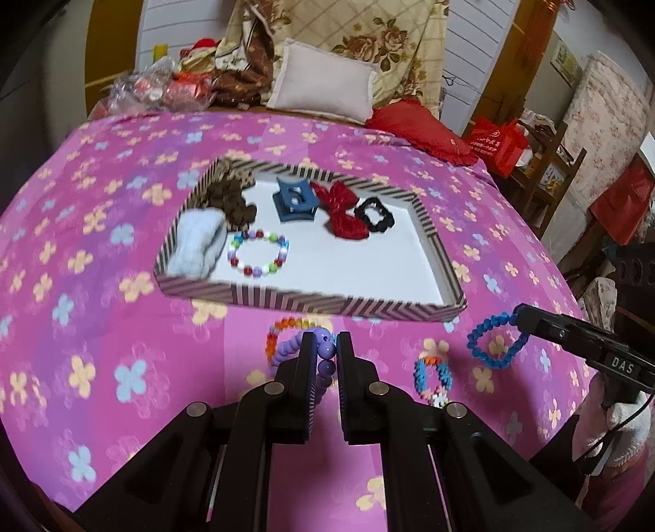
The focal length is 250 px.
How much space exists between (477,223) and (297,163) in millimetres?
401

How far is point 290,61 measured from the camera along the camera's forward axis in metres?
0.72

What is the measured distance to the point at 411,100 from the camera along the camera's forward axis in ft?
2.81

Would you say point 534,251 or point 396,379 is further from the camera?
point 534,251

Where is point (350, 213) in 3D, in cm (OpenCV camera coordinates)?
(3.4, -9.1, 36.5)

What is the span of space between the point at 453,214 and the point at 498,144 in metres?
0.95

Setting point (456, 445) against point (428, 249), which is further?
point (428, 249)

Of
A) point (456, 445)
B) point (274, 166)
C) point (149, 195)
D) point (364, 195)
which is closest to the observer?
point (456, 445)

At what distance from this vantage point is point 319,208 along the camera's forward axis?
35.2cm

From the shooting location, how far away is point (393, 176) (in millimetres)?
500

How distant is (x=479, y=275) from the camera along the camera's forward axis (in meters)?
0.36

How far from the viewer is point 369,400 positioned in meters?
0.07

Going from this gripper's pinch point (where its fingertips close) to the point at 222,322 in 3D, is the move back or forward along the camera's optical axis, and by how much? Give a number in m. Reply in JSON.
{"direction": "forward", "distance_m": 0.086}

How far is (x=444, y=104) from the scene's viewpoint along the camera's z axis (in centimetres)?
101.1

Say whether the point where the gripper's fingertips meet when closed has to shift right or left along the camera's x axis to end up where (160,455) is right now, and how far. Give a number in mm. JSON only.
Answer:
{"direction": "left", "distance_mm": 45}

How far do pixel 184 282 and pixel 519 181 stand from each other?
144.1 cm

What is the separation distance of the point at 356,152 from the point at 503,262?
401 mm

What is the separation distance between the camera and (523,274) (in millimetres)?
413

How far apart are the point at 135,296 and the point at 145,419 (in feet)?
0.41

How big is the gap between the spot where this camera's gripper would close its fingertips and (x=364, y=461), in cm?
12.9

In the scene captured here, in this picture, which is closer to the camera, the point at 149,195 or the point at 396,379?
the point at 396,379

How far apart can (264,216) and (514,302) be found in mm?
425

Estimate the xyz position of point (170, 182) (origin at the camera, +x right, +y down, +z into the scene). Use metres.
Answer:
(-0.249, -0.145, 0.321)

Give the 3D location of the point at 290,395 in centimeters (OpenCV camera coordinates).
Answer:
(-1.3, 4.1, 7.9)

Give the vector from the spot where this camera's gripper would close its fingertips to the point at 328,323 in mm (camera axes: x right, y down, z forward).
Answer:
(1, 12, 113)

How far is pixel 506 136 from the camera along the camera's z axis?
911 millimetres

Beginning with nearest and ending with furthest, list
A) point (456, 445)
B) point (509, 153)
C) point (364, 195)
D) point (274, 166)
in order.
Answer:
point (456, 445) < point (274, 166) < point (364, 195) < point (509, 153)
